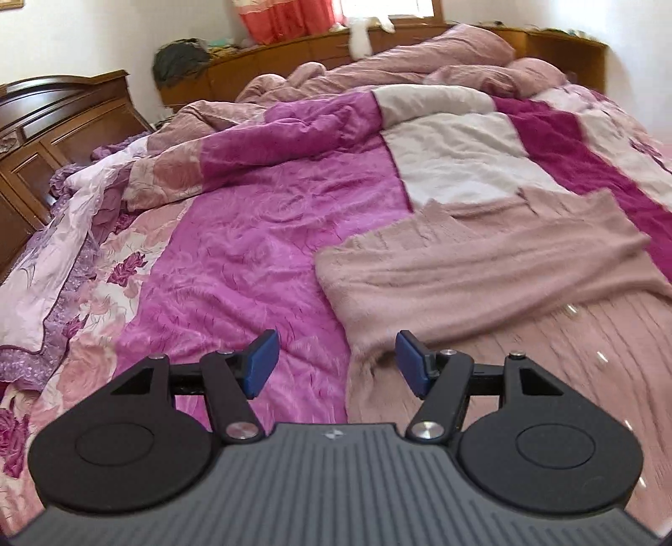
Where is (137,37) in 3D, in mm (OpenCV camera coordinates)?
(-1438, -1648, 1463)

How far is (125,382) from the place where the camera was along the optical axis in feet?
0.231

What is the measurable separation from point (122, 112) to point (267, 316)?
1679 mm

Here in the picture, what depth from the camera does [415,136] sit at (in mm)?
581

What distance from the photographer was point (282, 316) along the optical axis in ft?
1.033

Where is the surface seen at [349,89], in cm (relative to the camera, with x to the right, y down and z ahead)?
(4.0, -54.2, 86.2)

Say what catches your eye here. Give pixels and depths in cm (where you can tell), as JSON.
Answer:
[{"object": "dark wooden headboard", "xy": [51, 126]}, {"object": "dusty-pink knit sweater", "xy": [483, 261], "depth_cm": 32.0}]

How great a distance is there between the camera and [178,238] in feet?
1.653

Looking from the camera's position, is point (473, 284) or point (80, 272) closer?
point (473, 284)

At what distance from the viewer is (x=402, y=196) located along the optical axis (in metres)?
0.458

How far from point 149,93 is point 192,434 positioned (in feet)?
8.025

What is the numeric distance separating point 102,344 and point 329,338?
300 millimetres

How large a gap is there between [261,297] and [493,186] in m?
0.383

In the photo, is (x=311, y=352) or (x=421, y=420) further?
(x=311, y=352)

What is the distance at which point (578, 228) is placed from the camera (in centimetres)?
31.8

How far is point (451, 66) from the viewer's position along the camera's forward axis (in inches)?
26.59

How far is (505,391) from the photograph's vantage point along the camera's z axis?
7.0 centimetres

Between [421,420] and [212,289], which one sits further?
[212,289]
